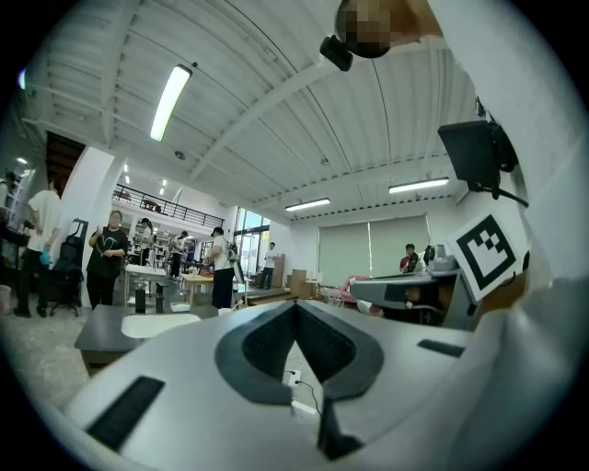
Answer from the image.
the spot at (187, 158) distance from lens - 184 centimetres
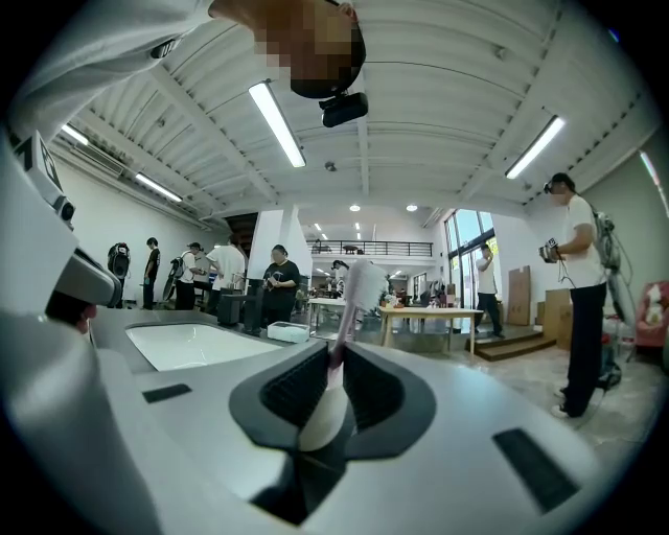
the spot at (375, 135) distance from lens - 152 centimetres
